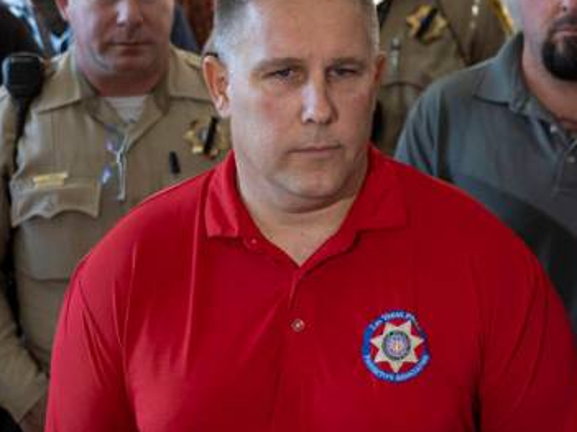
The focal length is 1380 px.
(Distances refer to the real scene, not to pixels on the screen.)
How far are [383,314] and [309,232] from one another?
16 cm

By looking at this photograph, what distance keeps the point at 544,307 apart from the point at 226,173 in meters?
0.46

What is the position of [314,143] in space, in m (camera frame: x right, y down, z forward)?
(0.03, -0.09, 1.73)

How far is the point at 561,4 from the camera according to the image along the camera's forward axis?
247 centimetres

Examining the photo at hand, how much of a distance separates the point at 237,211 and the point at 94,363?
0.90 ft

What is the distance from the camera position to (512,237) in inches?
71.9

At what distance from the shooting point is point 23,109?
9.05 feet

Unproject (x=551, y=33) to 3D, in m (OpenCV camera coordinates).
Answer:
(0.47, -0.33, 2.49)

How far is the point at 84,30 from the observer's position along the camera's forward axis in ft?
8.96

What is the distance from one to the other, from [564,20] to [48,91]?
1.02 meters

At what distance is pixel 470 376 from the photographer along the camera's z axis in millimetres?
1748

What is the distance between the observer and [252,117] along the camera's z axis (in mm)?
1764

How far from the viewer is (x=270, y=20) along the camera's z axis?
1.73 meters

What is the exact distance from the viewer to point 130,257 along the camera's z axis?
181 cm

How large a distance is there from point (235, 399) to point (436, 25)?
2.13 metres

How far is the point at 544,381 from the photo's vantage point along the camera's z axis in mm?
1778

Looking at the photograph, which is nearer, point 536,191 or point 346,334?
point 346,334

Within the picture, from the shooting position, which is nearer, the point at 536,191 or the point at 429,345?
the point at 429,345

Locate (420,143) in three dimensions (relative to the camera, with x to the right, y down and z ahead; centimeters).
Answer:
(25, -14, 265)

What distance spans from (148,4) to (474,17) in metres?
1.29
